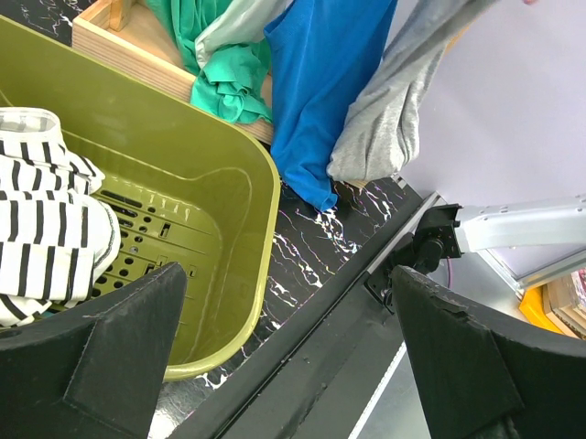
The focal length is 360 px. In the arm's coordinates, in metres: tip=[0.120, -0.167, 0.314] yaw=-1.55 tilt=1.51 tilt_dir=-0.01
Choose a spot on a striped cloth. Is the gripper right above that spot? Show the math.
Striped cloth: at (59, 235)
Going straight down, the gripper lands at: (197, 356)
Offset right in the image ≈ -0.125 m
Offset up in the image ≈ 0.106 m
Image right, in the arm's axes = (cos(yaw), sin(yaw)) = (cos(-1.55), sin(-1.55)) = (0.021, -1.000)
Image up, in the arm's axes = (-sin(yaw), cos(yaw)) = (1.000, 0.021)
Move = offset right × image right + offset up × image up = -0.125 × (0.021, -1.000) + 0.106 × (1.000, 0.021) = (0.103, 0.127) m
Goal = tip + move = (0.120, -0.167) + (0.103, 0.127) = (0.223, -0.040) m
Distance to move = √(0.103² + 0.127²) = 0.164 m
Lined up (within 0.02 m)? 0.164 ≥ 0.02, so no
